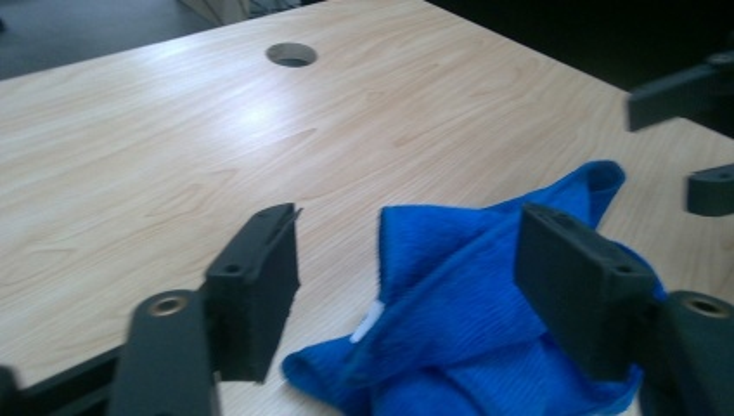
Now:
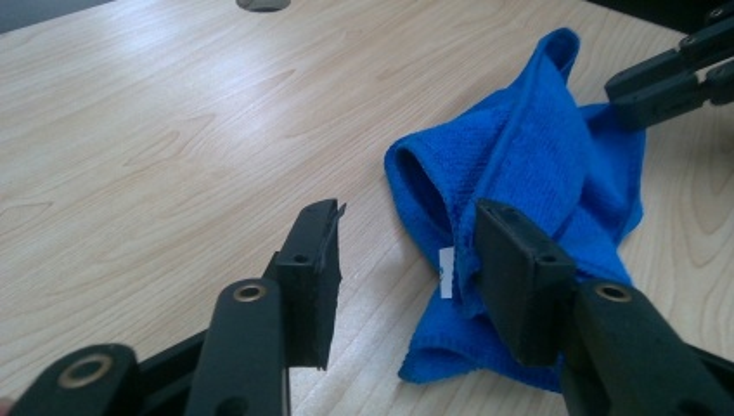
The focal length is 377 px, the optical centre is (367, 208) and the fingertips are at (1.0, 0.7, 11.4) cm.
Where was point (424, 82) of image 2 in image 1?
[439, 151]
